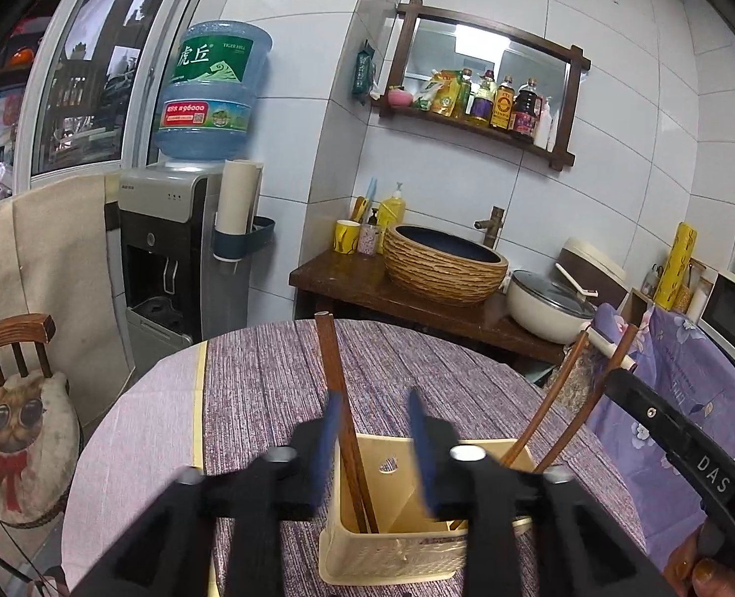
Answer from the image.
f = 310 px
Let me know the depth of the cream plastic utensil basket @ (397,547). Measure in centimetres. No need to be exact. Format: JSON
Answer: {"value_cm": 13}
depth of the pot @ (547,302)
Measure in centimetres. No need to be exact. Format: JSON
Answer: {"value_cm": 69}
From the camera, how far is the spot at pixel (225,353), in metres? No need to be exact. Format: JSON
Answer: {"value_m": 0.44}
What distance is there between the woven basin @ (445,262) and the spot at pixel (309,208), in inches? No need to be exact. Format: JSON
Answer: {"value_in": 16}
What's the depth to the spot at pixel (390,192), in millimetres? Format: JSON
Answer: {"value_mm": 1124}
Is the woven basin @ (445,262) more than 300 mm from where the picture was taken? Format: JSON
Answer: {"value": true}
